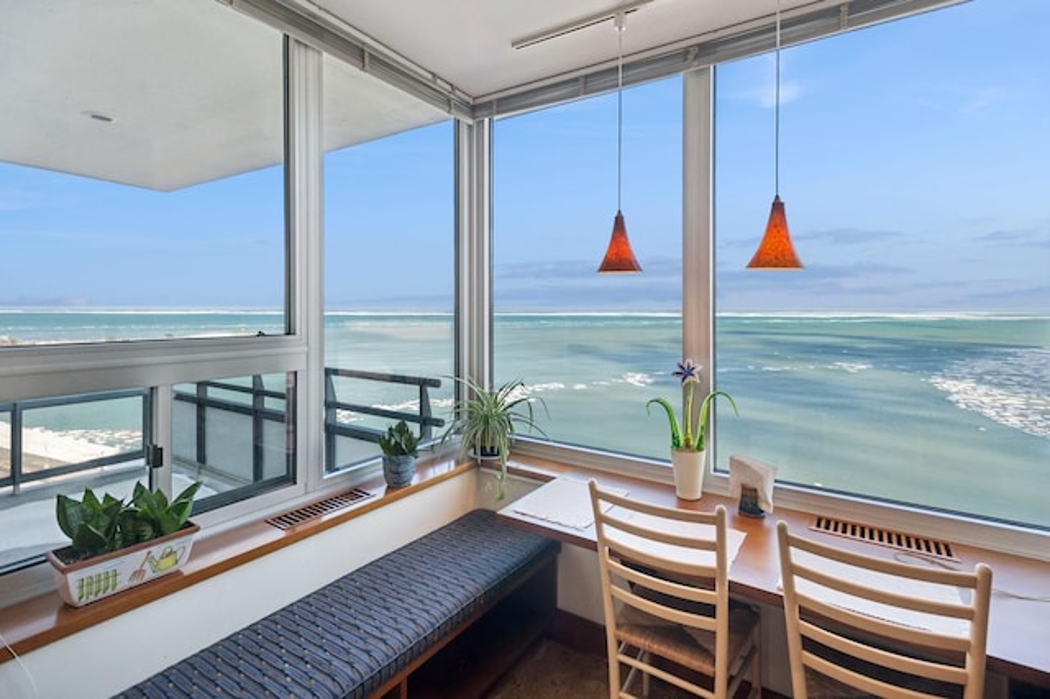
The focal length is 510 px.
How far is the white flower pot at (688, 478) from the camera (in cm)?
217.8
